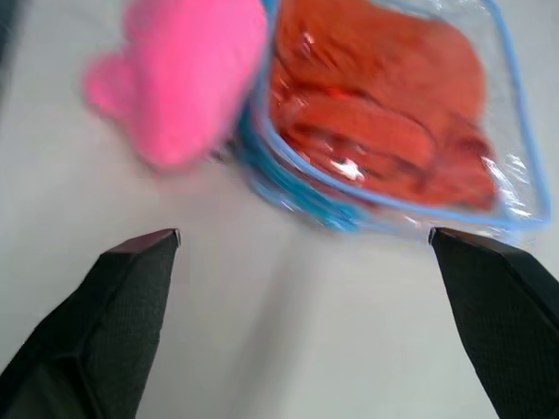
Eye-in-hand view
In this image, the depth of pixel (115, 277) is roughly seven centimetres.
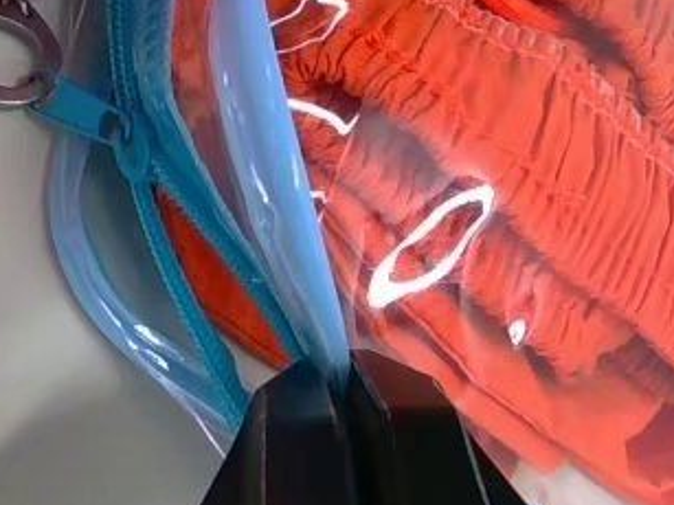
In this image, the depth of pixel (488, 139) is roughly eleven centimetres.
